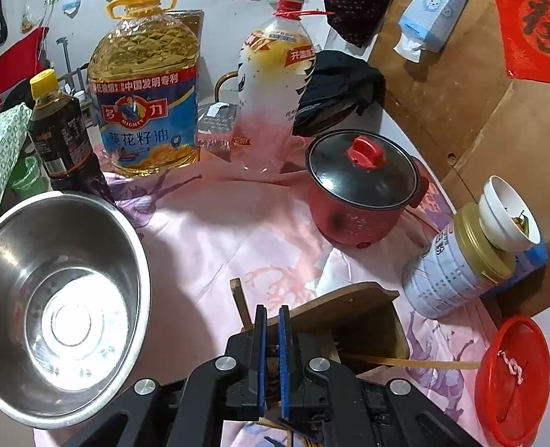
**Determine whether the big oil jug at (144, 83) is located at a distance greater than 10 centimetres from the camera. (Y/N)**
Y

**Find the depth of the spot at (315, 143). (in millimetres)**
~383 millimetres

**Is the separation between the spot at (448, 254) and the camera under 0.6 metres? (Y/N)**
Y

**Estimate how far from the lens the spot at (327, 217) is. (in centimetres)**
~37.2 centimetres

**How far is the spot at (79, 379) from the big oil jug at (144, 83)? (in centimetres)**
~38.3 centimetres

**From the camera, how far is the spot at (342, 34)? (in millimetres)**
~923 millimetres

